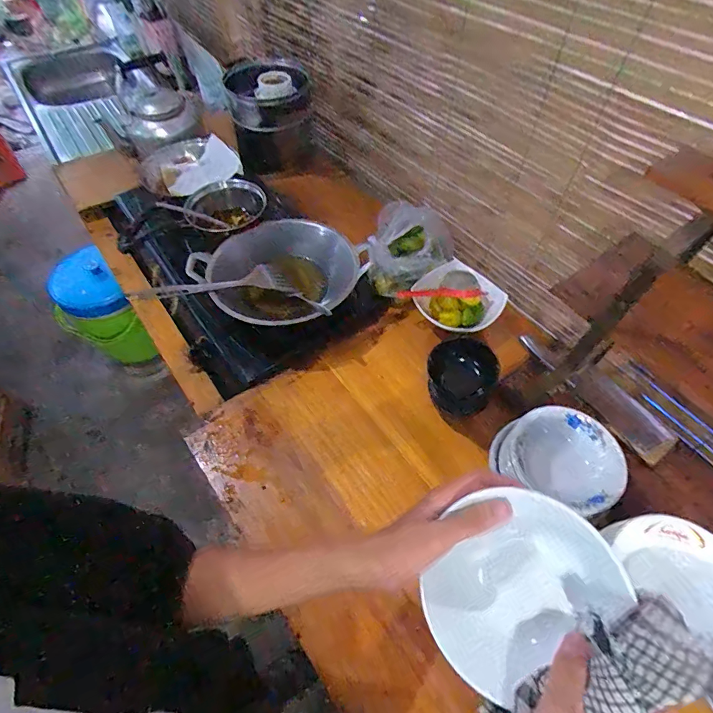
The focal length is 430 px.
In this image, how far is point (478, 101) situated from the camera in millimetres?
945

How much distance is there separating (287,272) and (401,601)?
0.589 meters

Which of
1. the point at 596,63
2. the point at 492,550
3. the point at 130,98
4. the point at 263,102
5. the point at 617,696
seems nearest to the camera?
the point at 617,696

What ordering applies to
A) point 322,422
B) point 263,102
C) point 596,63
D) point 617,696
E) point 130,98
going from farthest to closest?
1. point 130,98
2. point 263,102
3. point 596,63
4. point 322,422
5. point 617,696

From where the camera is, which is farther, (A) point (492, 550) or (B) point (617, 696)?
(A) point (492, 550)

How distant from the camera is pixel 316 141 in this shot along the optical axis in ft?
3.596

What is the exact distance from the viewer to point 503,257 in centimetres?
95.1

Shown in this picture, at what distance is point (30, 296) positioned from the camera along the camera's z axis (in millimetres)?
1422

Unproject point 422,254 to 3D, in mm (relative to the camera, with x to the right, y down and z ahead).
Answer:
(129, -200, 849)

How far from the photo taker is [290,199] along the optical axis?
1220 mm

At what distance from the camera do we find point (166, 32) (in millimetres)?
1132

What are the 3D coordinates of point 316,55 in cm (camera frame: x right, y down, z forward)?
(-10.0, -75.9, 108.9)

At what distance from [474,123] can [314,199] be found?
0.473 metres

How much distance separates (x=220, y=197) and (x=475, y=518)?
32.96 inches

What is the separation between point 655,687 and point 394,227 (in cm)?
75.8

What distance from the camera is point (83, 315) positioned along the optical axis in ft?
4.766

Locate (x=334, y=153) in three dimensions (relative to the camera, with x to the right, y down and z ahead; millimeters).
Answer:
(-57, -536, 1138)

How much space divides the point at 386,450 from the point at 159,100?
36.50 inches

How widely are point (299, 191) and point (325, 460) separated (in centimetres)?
80.7

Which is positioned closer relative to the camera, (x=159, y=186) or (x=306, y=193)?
(x=159, y=186)

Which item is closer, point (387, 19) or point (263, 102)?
point (263, 102)

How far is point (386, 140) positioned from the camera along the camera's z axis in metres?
1.120

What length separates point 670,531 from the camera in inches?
20.50
